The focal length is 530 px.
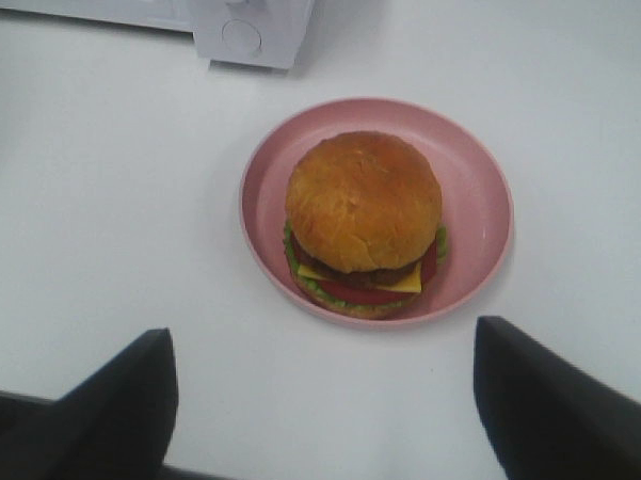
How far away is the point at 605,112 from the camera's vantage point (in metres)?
0.50

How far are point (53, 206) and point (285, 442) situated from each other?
260mm

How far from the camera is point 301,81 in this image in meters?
0.51

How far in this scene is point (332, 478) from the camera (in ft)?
1.07

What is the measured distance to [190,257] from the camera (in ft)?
1.32

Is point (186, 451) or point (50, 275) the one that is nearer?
point (186, 451)

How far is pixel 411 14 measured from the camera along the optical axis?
1.868 feet

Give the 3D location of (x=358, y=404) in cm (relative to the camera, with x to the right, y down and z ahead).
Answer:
(2.5, 10.6, 34.8)

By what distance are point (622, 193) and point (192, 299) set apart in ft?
1.17

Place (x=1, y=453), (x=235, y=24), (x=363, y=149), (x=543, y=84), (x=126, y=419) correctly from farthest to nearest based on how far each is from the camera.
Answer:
(x=543, y=84) → (x=235, y=24) → (x=363, y=149) → (x=126, y=419) → (x=1, y=453)

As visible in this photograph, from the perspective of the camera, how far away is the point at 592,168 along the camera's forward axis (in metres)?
0.46

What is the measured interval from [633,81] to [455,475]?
0.42m

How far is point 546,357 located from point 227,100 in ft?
1.45

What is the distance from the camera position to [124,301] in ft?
1.26

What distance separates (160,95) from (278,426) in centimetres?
32.0

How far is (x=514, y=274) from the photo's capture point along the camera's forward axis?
40.2 cm

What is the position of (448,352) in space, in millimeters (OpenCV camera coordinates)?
(87, 76, 368)

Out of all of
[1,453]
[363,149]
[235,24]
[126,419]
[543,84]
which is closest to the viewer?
[1,453]

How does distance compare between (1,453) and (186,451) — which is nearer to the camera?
(1,453)

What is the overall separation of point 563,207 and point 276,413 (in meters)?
0.28

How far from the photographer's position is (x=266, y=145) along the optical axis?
428 mm

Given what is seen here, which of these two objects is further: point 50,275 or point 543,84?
point 543,84

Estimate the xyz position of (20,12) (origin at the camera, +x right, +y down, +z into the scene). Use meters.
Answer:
(-0.315, -0.239, 0.555)
